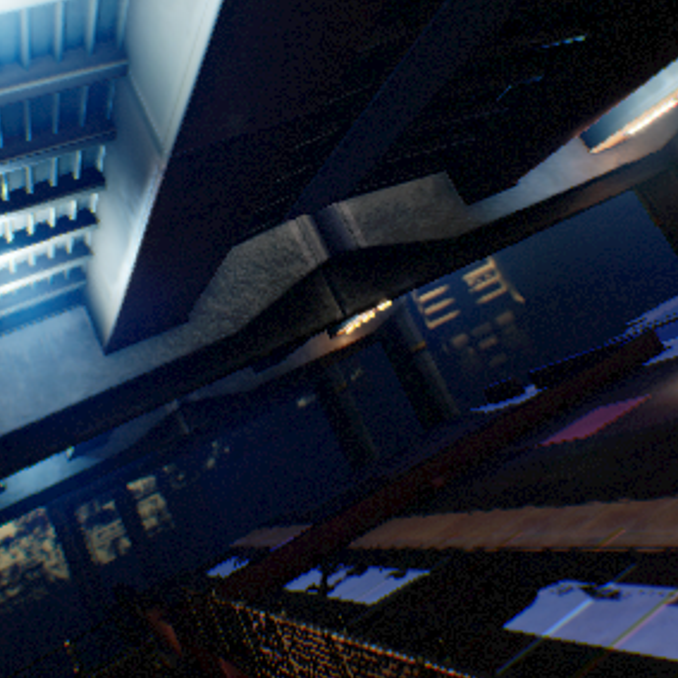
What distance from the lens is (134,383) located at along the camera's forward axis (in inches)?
758

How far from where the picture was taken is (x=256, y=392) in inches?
1882

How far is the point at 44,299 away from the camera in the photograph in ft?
53.3

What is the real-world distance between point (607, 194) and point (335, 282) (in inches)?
433

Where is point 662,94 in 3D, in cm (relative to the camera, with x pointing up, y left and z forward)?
(719, -938, 2162)

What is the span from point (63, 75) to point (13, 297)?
29.1 ft

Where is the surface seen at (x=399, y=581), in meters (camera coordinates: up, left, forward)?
(-5.36, -1.35, 19.15)

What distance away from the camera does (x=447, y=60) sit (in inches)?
606

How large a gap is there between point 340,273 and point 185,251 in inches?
384

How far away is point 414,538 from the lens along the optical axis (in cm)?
2266

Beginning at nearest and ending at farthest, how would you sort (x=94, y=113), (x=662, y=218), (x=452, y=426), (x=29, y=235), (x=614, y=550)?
1. (x=94, y=113)
2. (x=29, y=235)
3. (x=614, y=550)
4. (x=662, y=218)
5. (x=452, y=426)

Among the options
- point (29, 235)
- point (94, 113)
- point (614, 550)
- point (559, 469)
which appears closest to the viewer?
point (94, 113)

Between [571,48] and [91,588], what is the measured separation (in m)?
80.9

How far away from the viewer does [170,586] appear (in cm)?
3853

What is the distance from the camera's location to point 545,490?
2044 cm

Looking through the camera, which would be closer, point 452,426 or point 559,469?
point 559,469

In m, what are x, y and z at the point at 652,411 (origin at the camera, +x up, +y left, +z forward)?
(-1.83, -8.88, 22.91)

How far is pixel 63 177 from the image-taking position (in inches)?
456

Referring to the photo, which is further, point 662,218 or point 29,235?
point 662,218

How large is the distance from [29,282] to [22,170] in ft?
18.3

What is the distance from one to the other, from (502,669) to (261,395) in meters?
36.6

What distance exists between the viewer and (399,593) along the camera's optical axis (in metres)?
18.2

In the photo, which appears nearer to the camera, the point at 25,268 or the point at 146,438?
the point at 25,268
